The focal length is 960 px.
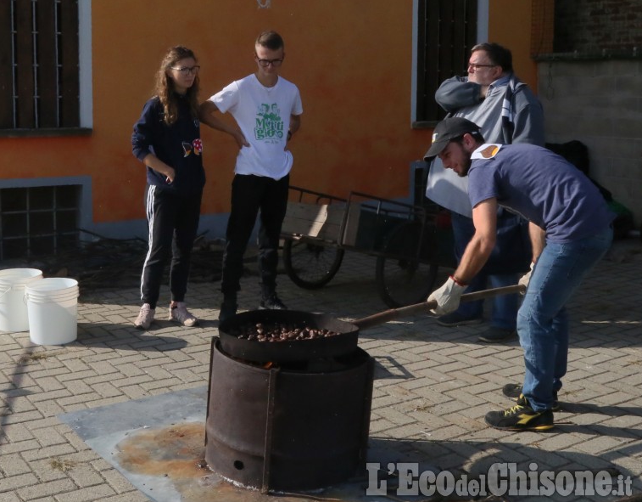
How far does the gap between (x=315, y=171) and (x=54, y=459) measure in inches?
261

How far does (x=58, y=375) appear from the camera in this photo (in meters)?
6.07

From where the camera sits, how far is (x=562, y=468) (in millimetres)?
4808

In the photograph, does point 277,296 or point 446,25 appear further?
point 446,25

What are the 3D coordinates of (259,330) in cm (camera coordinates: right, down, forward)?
(-30, 39, 470)

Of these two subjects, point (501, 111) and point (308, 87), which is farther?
point (308, 87)

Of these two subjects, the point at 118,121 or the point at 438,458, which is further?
the point at 118,121

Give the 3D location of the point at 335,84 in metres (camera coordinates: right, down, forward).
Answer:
(0.17, -1.91, 11.02)

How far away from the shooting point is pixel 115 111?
9485 mm

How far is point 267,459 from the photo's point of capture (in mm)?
4369

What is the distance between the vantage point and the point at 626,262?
33.5 ft

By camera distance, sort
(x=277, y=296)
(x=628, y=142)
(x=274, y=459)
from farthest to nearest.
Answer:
(x=628, y=142), (x=277, y=296), (x=274, y=459)

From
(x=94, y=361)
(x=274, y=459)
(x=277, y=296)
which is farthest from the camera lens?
(x=277, y=296)

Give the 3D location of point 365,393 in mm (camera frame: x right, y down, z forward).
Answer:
(213, 675, 4544)

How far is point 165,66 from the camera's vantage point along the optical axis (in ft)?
22.2

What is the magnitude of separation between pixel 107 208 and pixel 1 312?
110 inches

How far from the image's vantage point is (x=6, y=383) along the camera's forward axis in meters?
5.87

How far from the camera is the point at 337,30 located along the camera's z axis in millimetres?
10918

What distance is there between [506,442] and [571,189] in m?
1.38

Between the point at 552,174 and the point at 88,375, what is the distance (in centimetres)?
311

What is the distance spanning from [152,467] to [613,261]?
6872 mm

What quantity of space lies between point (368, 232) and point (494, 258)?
109 centimetres

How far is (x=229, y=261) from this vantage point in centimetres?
724
